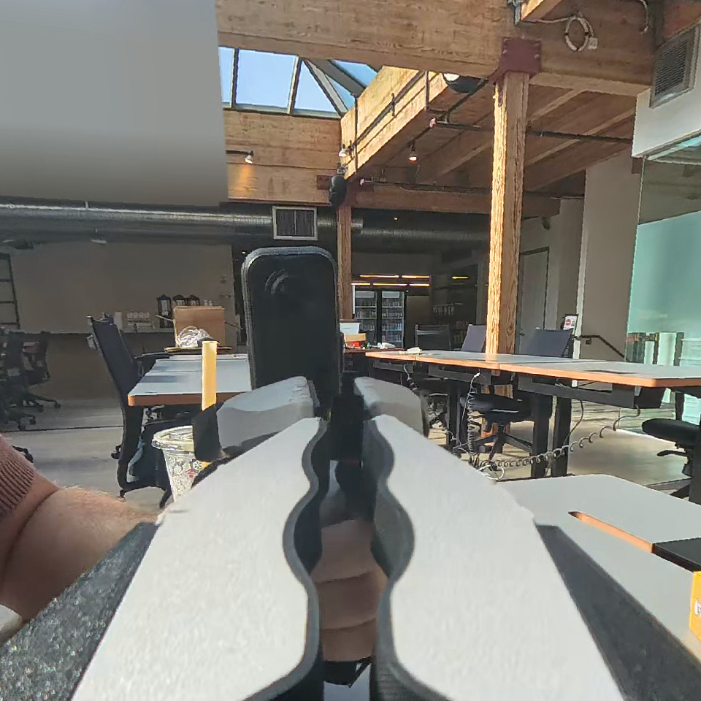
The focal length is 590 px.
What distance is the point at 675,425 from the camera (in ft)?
9.276

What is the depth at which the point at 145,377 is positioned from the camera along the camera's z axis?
247.3 cm

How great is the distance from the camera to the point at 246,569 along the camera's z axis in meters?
0.080

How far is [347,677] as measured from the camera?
239 millimetres

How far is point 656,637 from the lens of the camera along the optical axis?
70 mm

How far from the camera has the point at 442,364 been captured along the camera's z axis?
13.422ft

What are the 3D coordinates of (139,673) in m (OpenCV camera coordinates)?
(-0.025, 0.039, 0.063)

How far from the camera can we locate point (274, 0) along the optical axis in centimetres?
452.5

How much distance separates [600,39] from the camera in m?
5.223

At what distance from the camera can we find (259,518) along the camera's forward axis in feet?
0.299
